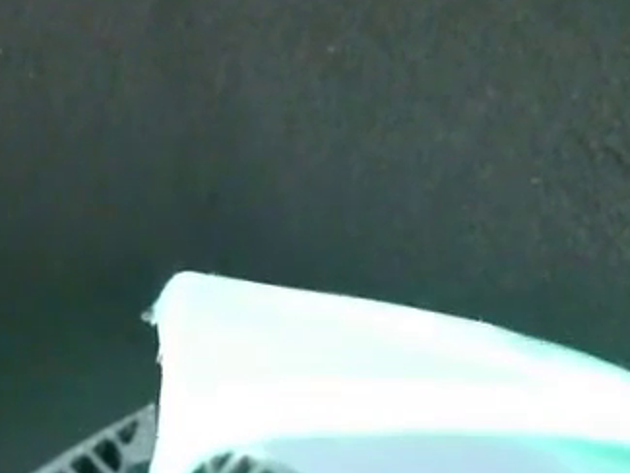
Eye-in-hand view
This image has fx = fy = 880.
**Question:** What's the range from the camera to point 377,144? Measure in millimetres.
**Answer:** 327 mm

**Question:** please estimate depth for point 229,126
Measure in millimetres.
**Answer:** 344 mm

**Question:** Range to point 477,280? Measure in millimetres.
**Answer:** 309 mm

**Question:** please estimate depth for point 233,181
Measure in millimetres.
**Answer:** 341 mm

